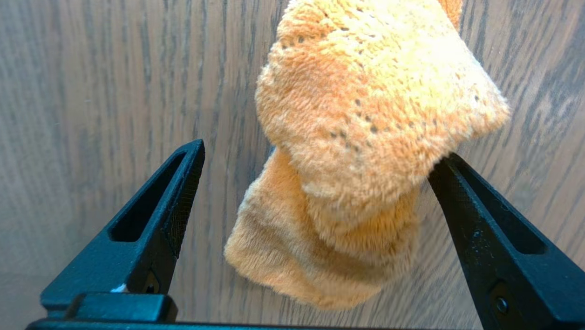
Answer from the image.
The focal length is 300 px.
farther-by the spot at (507, 32) vs the spot at (121, 270) = 5.9 cm
lens-to-spot at (20, 292) distance = 17.7 cm
the spot at (425, 245) depth from viewpoint = 15.7 cm
the spot at (112, 282) depth (from camera) = 6.4 cm
the spot at (557, 65) depth = 12.8 cm
distance camera to the spot at (25, 252) = 16.6 cm
the spot at (425, 245) → the spot at (557, 65) length = 9.9 cm
the spot at (25, 252) ↔ the spot at (20, 292) distance = 3.1 cm
